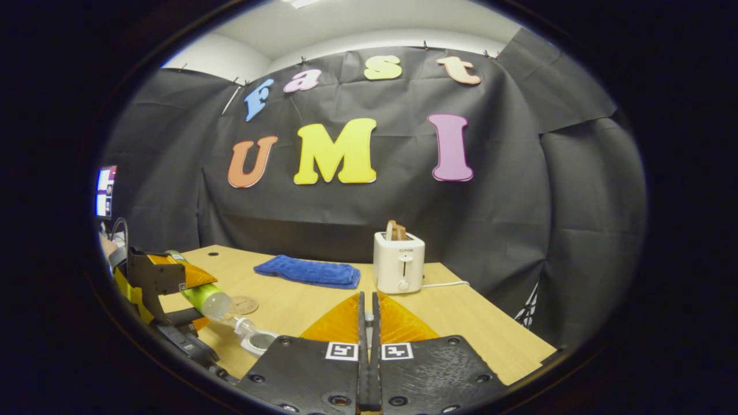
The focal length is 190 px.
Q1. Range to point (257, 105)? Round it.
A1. about 81 centimetres

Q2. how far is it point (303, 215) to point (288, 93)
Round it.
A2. about 80 centimetres

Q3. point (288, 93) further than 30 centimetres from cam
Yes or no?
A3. yes

